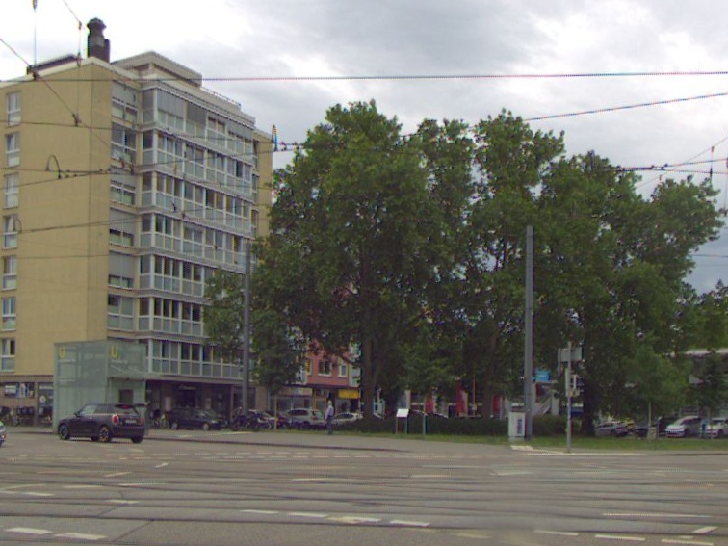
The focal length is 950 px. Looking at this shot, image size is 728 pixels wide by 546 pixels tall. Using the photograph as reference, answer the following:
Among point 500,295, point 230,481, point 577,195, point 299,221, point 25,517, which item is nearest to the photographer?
point 25,517

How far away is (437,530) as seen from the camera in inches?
387

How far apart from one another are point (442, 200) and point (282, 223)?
34.9ft

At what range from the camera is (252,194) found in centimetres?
7637

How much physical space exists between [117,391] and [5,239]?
79.4 ft

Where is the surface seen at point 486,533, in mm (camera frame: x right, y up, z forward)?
(1272, -2597, 9805)

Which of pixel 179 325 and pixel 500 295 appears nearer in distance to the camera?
pixel 500 295

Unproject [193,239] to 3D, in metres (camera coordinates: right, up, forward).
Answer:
(-12.21, 2.35, 67.26)

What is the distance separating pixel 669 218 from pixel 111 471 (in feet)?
177

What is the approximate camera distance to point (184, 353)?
65.4 m

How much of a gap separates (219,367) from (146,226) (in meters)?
11.9

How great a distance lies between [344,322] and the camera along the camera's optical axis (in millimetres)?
58962

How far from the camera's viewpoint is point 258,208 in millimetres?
76832

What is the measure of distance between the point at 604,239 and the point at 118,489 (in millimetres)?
50252

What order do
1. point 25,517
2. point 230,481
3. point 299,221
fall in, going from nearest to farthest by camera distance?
1. point 25,517
2. point 230,481
3. point 299,221

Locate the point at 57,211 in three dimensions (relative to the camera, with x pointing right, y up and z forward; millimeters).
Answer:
(-19984, 3887, 60878)

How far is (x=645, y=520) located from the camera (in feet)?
37.3

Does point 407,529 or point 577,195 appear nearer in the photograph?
point 407,529

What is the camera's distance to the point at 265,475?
663 inches

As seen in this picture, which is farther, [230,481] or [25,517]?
[230,481]

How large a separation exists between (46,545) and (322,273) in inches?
1892

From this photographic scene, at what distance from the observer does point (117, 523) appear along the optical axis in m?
9.65

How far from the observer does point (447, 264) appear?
57744 mm
